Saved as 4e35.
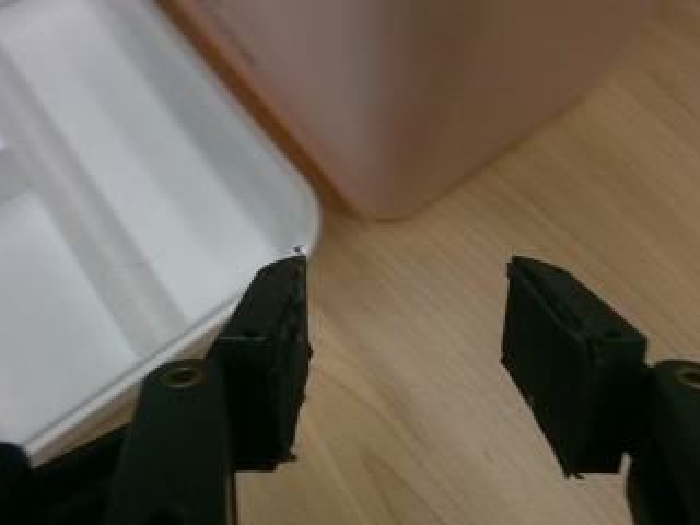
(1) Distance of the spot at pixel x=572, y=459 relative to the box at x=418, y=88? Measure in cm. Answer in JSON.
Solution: {"answer_cm": 9.6}
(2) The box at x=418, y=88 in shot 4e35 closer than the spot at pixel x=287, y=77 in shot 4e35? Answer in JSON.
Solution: {"answer": true}
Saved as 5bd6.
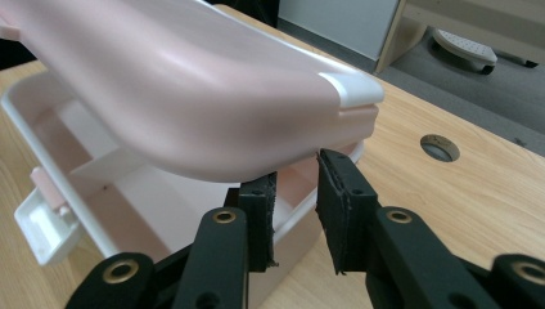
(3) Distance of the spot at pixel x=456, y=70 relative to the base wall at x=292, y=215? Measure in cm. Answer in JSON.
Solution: {"answer_cm": 189.1}
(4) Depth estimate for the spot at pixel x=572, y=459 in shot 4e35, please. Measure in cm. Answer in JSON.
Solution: {"answer_cm": 7.4}
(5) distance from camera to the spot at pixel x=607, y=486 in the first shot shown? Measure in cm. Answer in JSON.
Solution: {"answer_cm": 16.2}
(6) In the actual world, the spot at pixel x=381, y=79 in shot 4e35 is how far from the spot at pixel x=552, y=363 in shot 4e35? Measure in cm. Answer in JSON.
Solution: {"answer_cm": 7.0}
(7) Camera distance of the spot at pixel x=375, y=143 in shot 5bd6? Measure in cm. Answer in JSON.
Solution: {"answer_cm": 36.1}
